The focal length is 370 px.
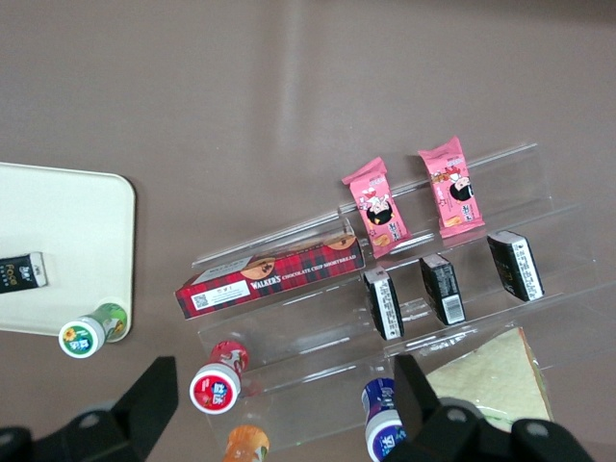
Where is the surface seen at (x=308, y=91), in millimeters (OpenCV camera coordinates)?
(-5, -201, 532)

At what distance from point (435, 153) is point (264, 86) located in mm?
259

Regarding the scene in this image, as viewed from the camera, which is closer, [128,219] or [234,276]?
[234,276]

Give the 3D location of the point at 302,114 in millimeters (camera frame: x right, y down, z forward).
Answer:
(-14, -170, 537)

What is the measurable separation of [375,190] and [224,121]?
24.4cm

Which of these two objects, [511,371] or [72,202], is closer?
[511,371]

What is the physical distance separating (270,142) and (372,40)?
7.99 inches

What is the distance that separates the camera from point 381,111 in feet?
1.747

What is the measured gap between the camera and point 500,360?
15.17 inches

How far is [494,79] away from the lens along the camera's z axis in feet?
1.709

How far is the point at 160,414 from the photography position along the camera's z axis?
12.4 cm

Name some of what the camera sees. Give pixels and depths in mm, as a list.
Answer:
- sandwich (487, 384): 371 mm
- blue-capped bottle (382, 434): 353 mm

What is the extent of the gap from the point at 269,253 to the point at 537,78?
450mm

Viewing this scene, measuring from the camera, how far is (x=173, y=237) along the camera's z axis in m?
0.570

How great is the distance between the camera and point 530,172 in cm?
53.7

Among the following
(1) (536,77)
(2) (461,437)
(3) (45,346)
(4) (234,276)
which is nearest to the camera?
(2) (461,437)

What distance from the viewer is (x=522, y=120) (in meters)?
0.527

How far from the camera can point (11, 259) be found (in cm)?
55.3
